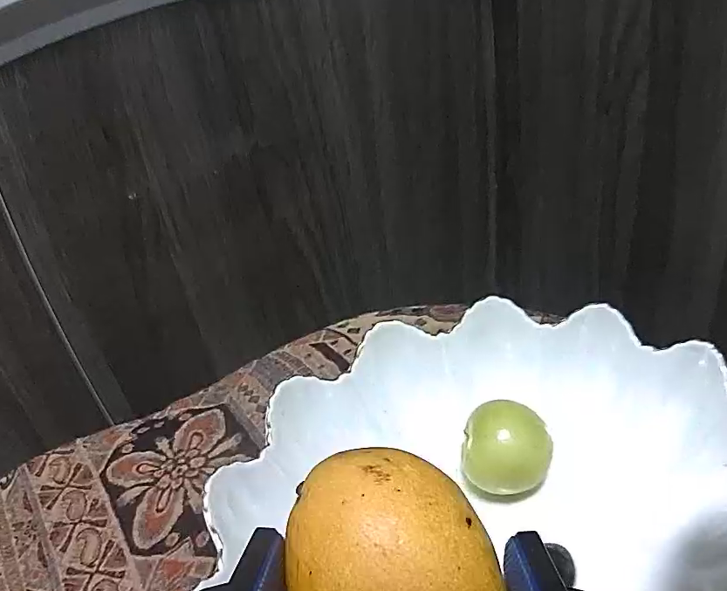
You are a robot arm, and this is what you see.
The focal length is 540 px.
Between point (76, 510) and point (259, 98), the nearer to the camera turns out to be point (76, 510).
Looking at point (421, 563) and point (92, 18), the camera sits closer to point (421, 563).
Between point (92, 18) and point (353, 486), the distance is 36.2cm.
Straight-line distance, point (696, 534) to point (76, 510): 36.7cm.
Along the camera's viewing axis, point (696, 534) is 21.2cm out.
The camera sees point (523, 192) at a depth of 53.0cm.
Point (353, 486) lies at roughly 10.8cm from the camera.
